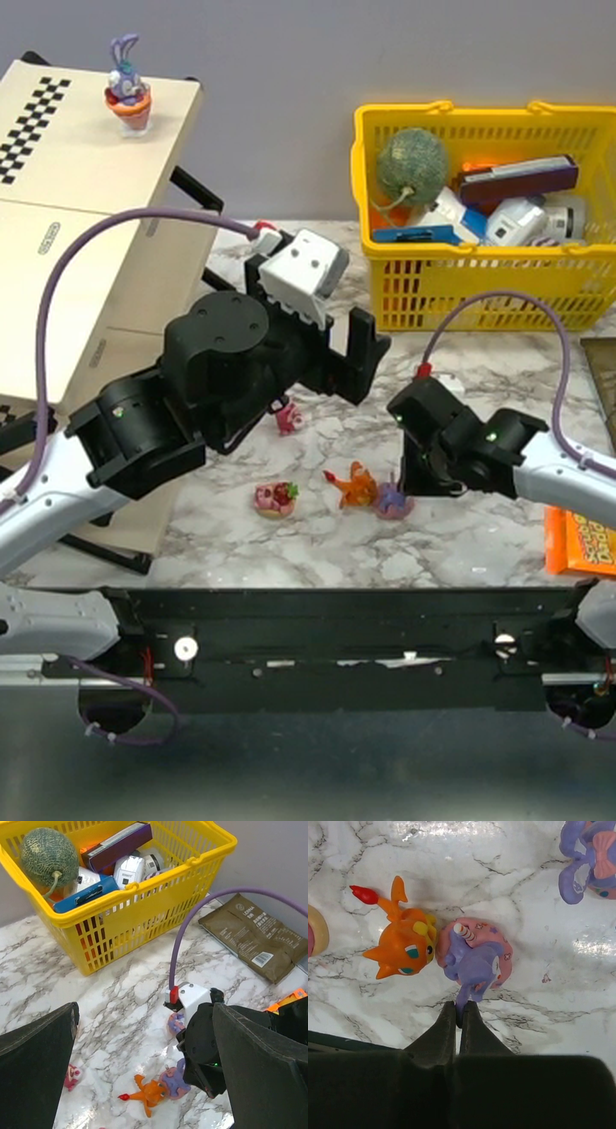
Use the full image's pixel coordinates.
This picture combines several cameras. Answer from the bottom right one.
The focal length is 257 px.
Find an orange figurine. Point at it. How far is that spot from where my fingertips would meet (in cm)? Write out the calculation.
Where the fingertips would meet: pixel (462, 1008), depth ≈ 14.9 cm
Orange figurine: pixel (400, 943), depth ≈ 16.5 cm
Forward = object depth - fingertip depth = 16.5 - 14.9 = 1.6 cm
Right of the fingertips ≈ -4.1 cm
Down from the fingertips ≈ -4.0 cm
Distance = √(forward² + right² + down²) = √(1.6² + (-4.1)² + (-4.0)²) = 5.9 cm
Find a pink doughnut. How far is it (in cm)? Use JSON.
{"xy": [496, 934], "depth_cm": 19.0}
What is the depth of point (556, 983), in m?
0.215
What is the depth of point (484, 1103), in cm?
3.0
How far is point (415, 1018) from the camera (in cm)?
26.1
